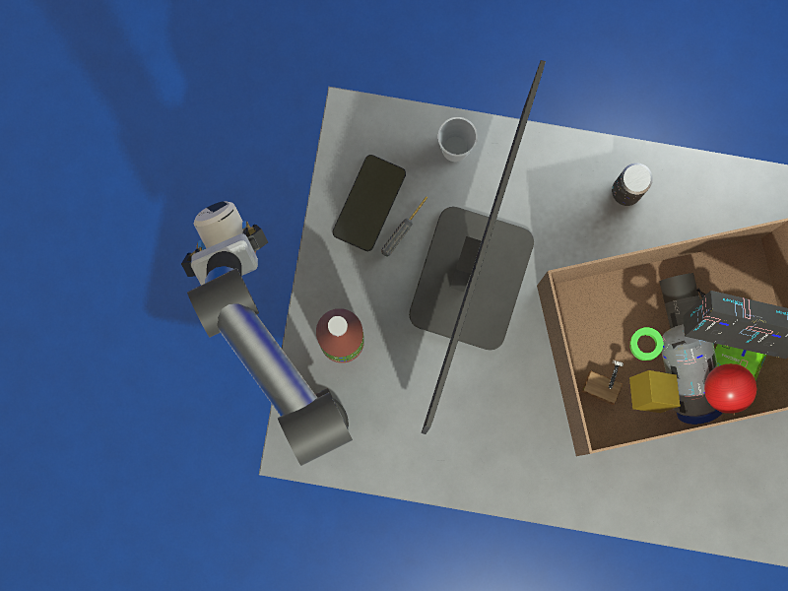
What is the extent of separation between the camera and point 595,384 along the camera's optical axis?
3.173 meters

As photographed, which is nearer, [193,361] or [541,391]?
[541,391]

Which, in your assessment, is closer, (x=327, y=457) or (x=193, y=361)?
(x=327, y=457)

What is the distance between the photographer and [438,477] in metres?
3.189

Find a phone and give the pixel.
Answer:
(368,203)

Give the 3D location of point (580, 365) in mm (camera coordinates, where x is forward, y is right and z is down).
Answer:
(3207, 320, 121)

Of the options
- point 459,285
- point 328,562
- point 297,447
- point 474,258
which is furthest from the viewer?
point 328,562

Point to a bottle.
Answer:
[340,335]

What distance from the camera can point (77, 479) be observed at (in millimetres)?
3864

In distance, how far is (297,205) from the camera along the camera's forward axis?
3.925 meters

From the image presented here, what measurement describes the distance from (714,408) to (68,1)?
1729 millimetres

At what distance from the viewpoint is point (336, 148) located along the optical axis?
3.247 meters

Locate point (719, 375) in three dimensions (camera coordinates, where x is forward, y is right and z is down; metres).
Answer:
(3.006, 0.522, 0.129)

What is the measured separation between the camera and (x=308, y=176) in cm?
393.2

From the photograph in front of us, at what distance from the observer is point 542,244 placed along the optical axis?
127.22 inches

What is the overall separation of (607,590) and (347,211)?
1102 millimetres

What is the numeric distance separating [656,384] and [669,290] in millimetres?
215

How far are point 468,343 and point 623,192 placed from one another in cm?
36.7

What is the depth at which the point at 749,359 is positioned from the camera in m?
3.132
